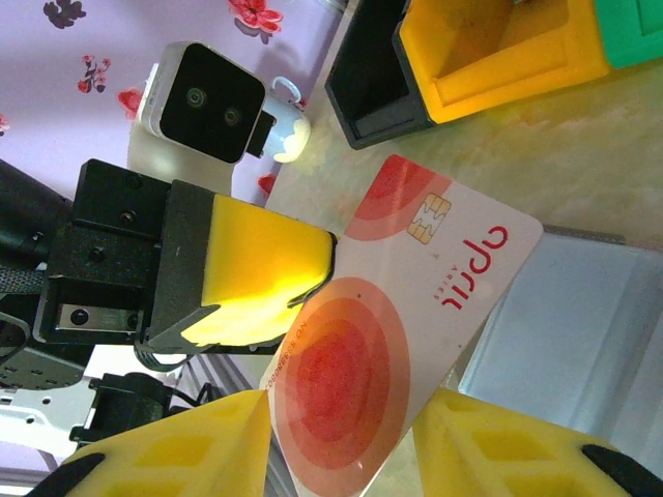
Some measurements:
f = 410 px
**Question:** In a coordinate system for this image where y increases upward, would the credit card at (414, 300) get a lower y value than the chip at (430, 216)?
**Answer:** yes

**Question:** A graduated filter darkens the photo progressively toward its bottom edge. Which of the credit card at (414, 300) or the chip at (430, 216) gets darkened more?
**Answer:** the credit card

